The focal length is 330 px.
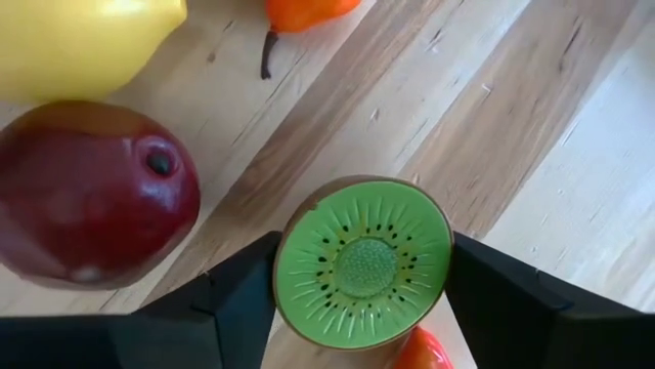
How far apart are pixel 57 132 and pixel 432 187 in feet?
0.362

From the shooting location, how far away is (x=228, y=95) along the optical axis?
4.28 inches

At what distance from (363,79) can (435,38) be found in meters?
0.030

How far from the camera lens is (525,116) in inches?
5.00

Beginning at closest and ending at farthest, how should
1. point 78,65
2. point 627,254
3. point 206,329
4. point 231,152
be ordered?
1. point 206,329
2. point 78,65
3. point 231,152
4. point 627,254

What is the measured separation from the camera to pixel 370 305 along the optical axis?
0.091m

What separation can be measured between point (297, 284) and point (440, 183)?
0.068 metres

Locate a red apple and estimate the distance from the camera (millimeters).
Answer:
(87, 195), 69 millimeters

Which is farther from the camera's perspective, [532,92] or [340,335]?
[532,92]

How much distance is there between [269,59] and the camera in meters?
0.110

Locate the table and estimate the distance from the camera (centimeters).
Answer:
[481, 133], 12.5 centimeters

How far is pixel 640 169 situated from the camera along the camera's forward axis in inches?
5.43

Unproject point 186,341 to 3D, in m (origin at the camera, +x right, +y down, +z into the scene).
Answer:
(-0.022, 0.023, 0.049)

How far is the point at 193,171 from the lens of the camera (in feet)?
0.295

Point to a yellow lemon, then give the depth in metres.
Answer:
[82, 41], 0.071 metres

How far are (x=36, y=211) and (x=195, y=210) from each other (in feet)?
0.109

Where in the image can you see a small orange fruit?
(307, 10)

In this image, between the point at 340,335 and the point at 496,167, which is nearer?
the point at 340,335

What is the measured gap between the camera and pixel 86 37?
0.071 m

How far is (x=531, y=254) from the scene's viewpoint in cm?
13.4

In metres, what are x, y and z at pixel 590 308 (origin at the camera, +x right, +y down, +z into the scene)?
(0.045, 0.022, 0.058)
